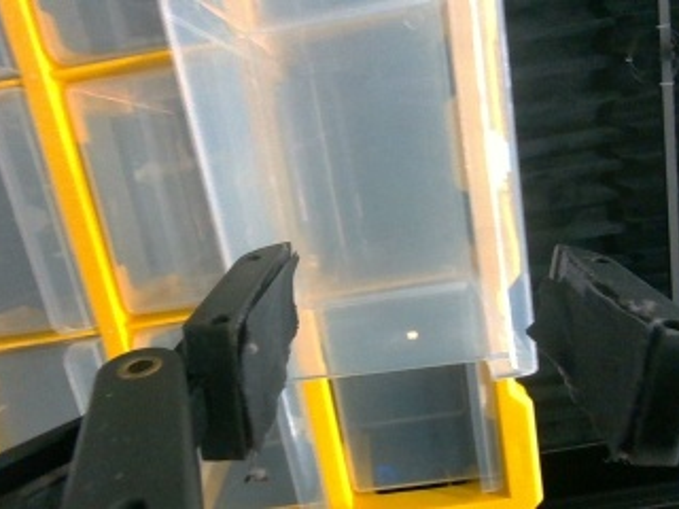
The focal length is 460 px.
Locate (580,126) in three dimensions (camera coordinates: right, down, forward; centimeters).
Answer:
(111.1, -59.2, 203.8)

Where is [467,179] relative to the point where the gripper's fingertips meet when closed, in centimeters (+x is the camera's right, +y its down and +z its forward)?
(4.1, -4.0, 9.3)

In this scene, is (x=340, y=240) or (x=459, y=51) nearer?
(x=459, y=51)

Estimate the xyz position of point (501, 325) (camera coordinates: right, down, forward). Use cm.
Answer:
(7.7, 3.4, 21.4)

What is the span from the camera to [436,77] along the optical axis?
0.198 metres

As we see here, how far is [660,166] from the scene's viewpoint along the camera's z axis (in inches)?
80.04

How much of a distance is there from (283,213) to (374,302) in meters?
0.061

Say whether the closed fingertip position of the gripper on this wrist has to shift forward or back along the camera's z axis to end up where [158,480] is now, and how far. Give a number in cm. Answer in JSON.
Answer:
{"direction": "back", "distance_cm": 6.0}

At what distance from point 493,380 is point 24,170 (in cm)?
24.1

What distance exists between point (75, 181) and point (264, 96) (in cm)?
9.8

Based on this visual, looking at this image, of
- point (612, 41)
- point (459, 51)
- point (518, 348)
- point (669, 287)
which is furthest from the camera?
point (669, 287)

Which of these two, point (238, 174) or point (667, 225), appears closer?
point (238, 174)

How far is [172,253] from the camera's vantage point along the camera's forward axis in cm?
23.2

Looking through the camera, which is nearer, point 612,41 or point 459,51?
point 459,51

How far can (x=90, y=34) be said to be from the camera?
0.702 feet

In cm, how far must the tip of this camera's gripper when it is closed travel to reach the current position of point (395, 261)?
10.8

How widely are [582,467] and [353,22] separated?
1419 mm

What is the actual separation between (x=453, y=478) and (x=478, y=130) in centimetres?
18.0

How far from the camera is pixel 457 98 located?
0.648 ft

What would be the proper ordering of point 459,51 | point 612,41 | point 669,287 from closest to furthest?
point 459,51, point 612,41, point 669,287

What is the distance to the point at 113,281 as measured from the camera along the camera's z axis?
23.7 centimetres

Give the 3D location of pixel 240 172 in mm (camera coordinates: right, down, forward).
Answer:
(-44, -37, 211)

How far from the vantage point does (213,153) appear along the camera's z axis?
0.202 metres

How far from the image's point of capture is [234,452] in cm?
8.2

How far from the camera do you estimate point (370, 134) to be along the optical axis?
20.8 cm

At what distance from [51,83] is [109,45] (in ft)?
0.103

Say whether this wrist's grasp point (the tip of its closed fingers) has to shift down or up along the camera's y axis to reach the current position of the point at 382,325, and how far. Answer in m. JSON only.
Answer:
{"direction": "down", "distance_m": 0.029}
